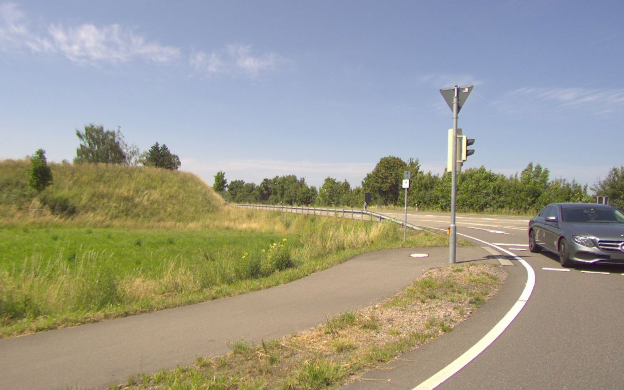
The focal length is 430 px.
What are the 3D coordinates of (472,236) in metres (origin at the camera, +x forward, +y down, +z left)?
(18.45, 1.66, -6.54)

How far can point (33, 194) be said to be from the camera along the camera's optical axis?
39.7 metres

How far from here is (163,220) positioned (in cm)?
4631

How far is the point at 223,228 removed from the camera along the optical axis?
47.1 meters

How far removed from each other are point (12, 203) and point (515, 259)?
41.9 m

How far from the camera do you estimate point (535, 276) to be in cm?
921

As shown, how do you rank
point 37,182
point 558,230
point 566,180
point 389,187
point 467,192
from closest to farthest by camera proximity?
point 558,230
point 37,182
point 566,180
point 467,192
point 389,187

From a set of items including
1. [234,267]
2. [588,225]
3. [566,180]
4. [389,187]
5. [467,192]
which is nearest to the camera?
[234,267]

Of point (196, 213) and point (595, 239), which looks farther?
point (196, 213)

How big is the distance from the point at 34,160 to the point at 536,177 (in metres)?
52.1

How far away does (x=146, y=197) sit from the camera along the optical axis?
48.1m

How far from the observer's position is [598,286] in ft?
26.9

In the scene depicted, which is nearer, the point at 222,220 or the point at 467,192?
the point at 222,220

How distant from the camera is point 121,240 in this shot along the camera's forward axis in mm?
28428

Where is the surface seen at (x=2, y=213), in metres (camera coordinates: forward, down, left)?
(35.72, 1.56, 27.71)

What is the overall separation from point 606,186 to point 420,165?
3345cm

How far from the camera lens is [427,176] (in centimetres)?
6726

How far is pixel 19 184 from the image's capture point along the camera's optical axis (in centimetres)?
3966

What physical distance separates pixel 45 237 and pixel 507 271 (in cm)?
2840

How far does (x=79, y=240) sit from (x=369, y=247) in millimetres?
20258

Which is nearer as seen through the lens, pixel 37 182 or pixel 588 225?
pixel 588 225

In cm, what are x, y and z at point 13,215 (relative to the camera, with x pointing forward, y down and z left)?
(3590, 182, 2681)

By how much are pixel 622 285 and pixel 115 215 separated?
4320 centimetres
